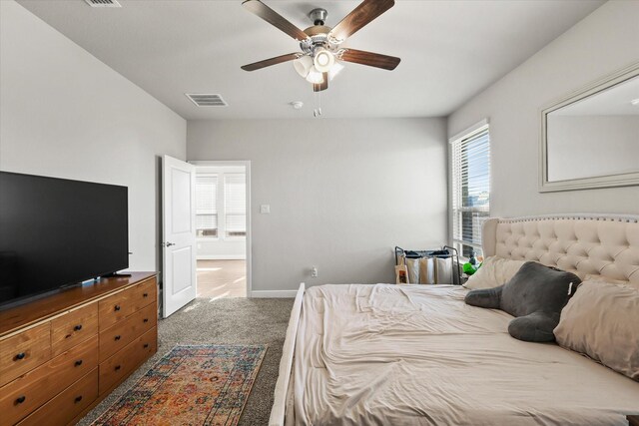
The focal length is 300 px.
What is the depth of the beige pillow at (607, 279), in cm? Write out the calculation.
Edges: (582, 278), (627, 282)
Actual size ≈ 28.3 cm
Size in the image = sqrt((627 - 582)^2 + (282 - 278)^2) = 45 px
Distance = focal length * actual size / size in the image = 300 * 28.3 / 45 = 188.7 cm
